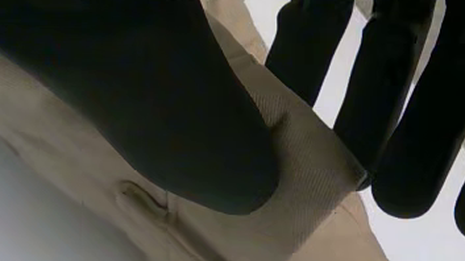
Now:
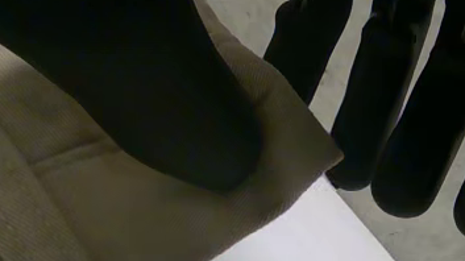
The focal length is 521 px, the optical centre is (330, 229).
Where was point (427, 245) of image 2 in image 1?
out of view
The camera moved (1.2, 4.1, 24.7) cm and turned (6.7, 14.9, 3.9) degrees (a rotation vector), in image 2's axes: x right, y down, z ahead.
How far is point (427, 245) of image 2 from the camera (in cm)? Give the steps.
In image 1: out of view, so can't triangulate
Depth by eye ≈ 57.6 cm
